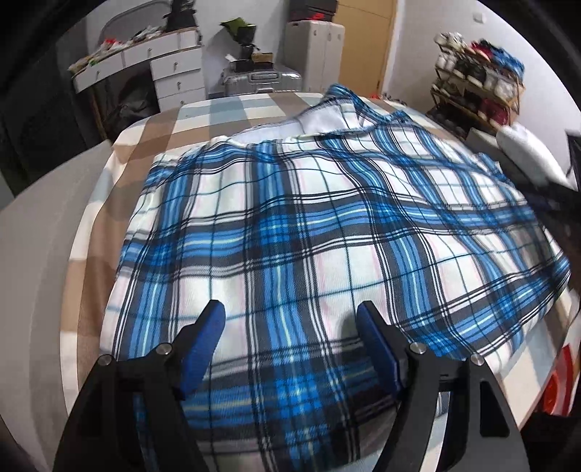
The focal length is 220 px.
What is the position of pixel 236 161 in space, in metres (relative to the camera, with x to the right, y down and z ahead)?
(-0.045, -0.074, 0.176)

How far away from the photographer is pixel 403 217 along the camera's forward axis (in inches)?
5.97

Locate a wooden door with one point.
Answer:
[367,40]

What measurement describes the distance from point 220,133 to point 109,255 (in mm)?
223

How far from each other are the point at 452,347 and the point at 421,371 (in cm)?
7.1

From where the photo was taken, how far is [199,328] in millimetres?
87

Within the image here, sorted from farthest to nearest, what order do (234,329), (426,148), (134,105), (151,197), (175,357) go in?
(134,105) → (426,148) → (151,197) → (234,329) → (175,357)

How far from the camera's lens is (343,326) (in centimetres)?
11.1

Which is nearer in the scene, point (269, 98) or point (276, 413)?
point (276, 413)

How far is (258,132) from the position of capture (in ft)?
0.834

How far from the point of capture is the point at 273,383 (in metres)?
0.095

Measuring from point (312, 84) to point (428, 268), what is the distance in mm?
1612

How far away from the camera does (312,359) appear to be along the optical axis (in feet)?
0.337

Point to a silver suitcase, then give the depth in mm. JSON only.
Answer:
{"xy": [261, 78], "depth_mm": 991}

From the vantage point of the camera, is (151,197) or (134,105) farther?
(134,105)

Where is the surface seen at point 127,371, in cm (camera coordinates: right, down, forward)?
(-6.0, 4.5, 5.7)

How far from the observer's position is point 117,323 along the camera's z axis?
0.107 m

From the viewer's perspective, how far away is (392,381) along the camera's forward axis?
0.201 feet

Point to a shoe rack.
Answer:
(476, 80)

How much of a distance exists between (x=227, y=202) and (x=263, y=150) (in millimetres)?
77
